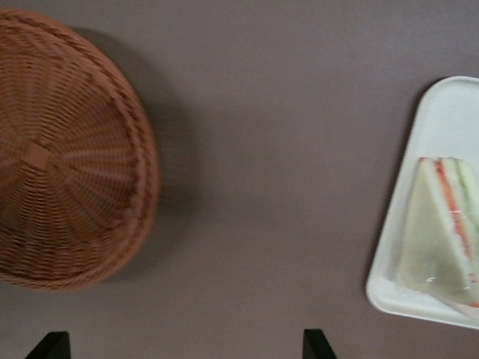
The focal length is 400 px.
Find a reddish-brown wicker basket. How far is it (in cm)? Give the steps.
Pixel: (33, 168)
Endpoints: (33, 13), (33, 287)
Size in the image = 287 − 13 = 274 px
Real size ≈ 28.7 cm
Depth = focal length × real size / size in the image = 400 × 28.7 / 274 = 41.9 cm
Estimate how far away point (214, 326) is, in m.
0.506
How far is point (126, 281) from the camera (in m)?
0.498
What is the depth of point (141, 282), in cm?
49.6
